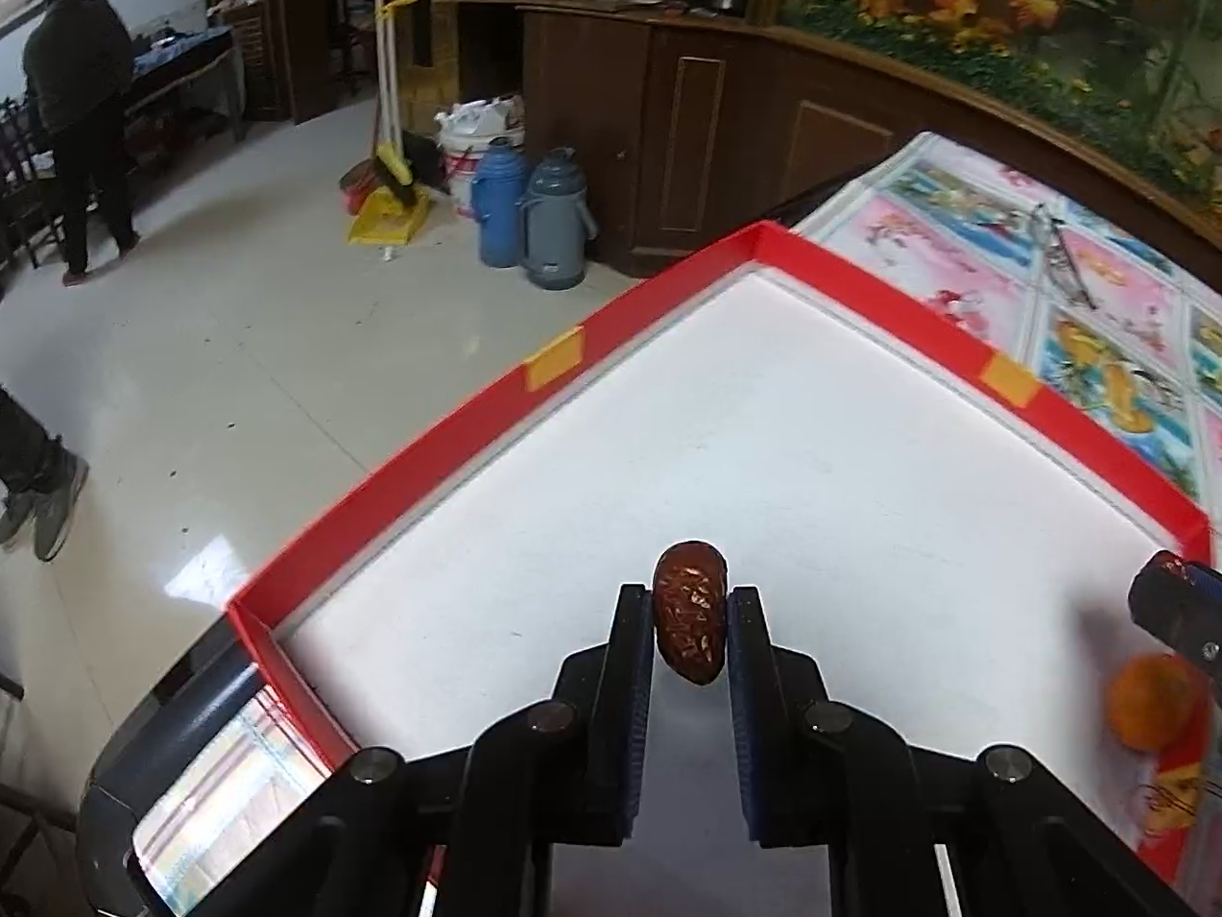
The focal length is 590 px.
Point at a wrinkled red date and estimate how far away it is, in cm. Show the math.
Location: (691, 613)
Opposite edges: (690, 541), (690, 681)
Apparent span = 681 - 541 = 140 px
Actual span ≈ 2.8 cm
Distance from the camera = focal length × actual span / apparent span = 590 × 2.8 / 140 = 11.8 cm
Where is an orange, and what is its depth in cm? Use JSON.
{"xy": [1152, 699], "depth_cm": 13.1}
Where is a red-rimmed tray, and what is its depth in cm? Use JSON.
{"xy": [552, 363], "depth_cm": 18.0}
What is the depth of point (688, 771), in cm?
12.9
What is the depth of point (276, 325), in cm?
128.7
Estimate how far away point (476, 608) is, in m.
0.147
